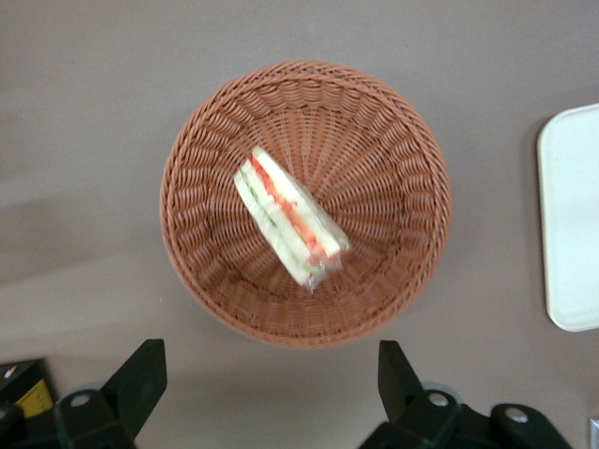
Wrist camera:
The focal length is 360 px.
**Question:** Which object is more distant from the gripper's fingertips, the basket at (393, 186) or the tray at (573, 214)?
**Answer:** The tray

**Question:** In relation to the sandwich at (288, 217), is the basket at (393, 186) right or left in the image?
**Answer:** Right

